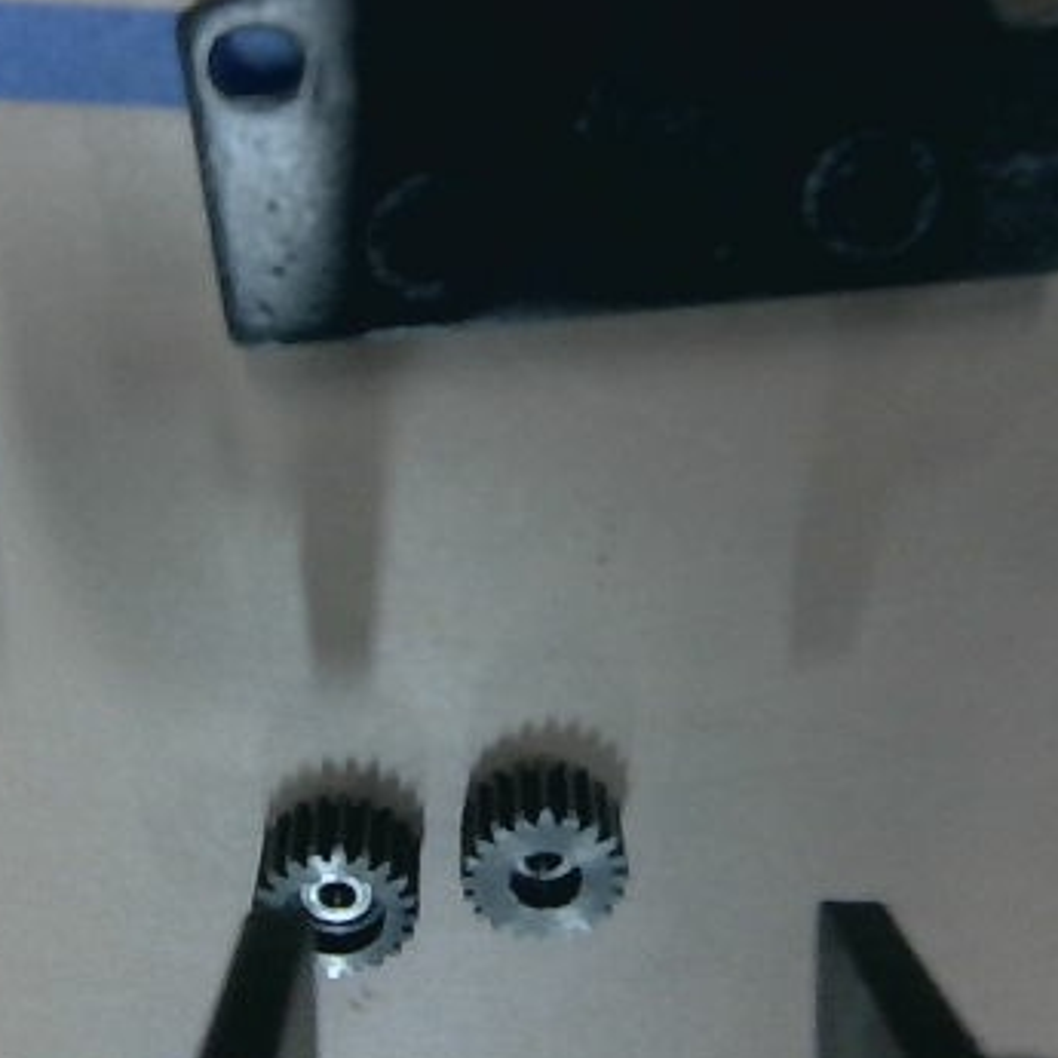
spatial distance the gears seen at (544, 844) to the black block seen at (657, 111): 9 cm
the gears grip opening: 2 cm
sensor-to-gears distance: 18 cm
